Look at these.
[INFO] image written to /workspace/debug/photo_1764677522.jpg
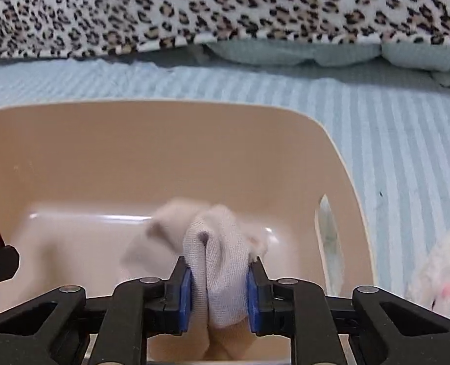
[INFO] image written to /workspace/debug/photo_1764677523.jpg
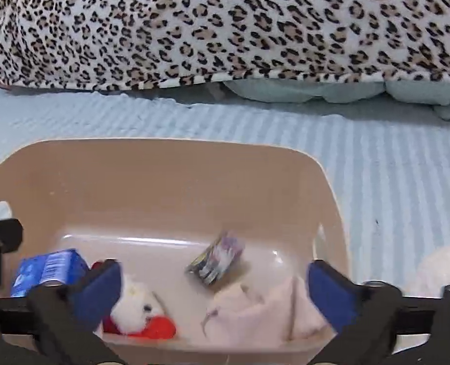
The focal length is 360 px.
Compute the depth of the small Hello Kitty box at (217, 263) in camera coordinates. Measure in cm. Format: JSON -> {"value_cm": 33.1}
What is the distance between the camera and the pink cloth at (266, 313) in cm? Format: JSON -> {"value_cm": 20.7}
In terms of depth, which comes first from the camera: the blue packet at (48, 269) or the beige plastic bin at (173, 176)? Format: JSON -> {"value": "blue packet"}
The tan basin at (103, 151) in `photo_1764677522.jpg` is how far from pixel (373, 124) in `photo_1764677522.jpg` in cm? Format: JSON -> {"value_cm": 34.2}
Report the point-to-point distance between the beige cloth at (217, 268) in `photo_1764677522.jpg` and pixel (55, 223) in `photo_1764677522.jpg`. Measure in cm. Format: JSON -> {"value_cm": 25.0}
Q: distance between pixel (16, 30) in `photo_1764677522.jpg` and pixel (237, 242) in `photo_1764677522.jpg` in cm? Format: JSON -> {"value_cm": 73.1}
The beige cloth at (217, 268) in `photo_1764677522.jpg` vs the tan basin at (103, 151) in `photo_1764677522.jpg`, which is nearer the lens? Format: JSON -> {"value": "beige cloth"}
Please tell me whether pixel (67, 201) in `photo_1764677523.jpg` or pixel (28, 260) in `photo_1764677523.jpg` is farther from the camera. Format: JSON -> {"value": "pixel (67, 201) in `photo_1764677523.jpg`"}
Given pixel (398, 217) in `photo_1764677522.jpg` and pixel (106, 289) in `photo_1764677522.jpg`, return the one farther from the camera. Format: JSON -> {"value": "pixel (398, 217) in `photo_1764677522.jpg`"}
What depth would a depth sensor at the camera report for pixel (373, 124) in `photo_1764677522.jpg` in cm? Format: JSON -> {"value_cm": 45.3}
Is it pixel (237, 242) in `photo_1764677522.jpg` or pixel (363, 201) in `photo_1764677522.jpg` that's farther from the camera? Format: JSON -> {"value": "pixel (363, 201) in `photo_1764677522.jpg`"}
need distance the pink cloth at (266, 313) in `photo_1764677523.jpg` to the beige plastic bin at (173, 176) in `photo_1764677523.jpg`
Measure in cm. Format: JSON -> {"value_cm": 17.5}
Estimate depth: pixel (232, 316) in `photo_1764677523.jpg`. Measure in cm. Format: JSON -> {"value_cm": 20.6}
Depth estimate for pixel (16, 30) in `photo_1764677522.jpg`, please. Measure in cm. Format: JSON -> {"value_cm": 61.7}
